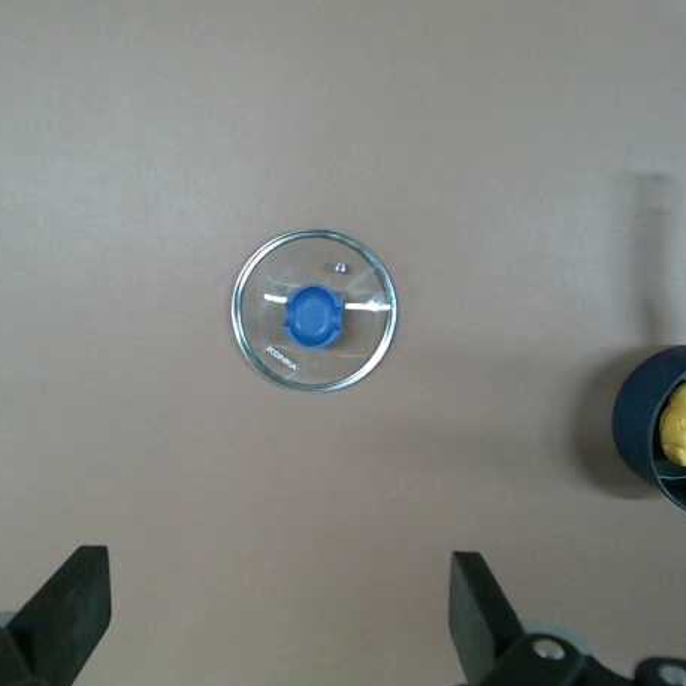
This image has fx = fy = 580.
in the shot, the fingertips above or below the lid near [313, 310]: below
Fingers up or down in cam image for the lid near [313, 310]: up
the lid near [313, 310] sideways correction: right: 0.6 cm
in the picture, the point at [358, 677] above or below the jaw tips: below
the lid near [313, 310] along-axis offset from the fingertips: 40.8 cm
